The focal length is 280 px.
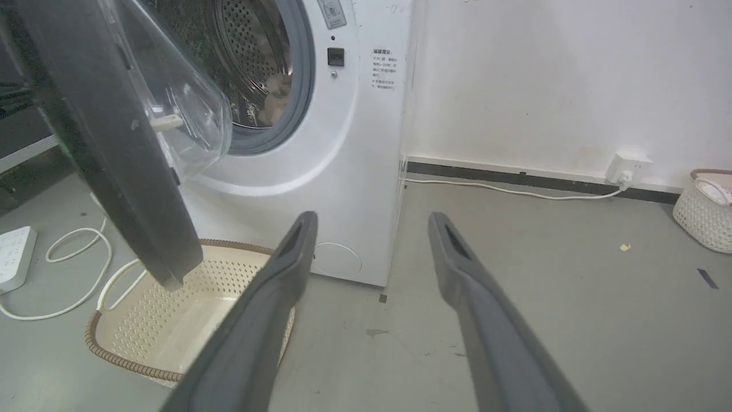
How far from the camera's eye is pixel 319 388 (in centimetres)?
49.0

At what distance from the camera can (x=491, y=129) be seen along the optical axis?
88.3cm

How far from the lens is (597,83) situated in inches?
29.65

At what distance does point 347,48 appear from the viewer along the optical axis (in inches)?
14.08

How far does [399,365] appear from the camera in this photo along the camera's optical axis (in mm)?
519

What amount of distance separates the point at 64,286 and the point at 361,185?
78.0 centimetres

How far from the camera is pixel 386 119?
0.383 meters

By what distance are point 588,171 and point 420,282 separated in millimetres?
717

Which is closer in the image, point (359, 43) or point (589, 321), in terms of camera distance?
point (359, 43)

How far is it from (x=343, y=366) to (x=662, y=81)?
1089 mm

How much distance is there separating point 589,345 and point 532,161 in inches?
22.59

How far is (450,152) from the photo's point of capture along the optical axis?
0.962m

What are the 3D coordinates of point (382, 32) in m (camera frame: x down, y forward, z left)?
(-0.201, 0.323, -0.022)

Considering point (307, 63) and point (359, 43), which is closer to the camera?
point (359, 43)

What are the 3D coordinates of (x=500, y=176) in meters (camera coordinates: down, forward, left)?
(-0.096, 0.963, -0.472)

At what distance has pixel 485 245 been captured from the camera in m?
0.763

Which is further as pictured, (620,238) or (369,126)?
(620,238)

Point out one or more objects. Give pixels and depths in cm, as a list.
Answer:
- laundry basket (171,321): 56.1 cm
